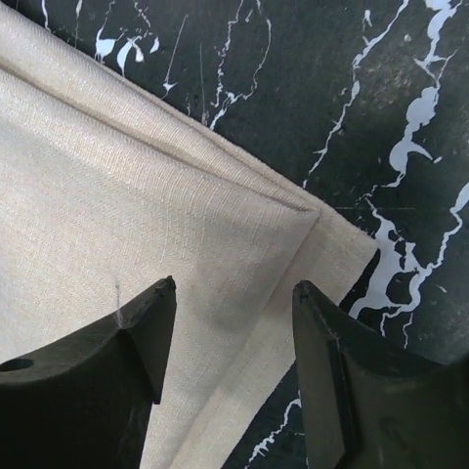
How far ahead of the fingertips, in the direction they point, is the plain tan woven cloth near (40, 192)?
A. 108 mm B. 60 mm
B.
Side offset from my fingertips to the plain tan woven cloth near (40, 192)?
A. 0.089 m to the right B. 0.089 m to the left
B.
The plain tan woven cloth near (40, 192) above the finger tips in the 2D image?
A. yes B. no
A.
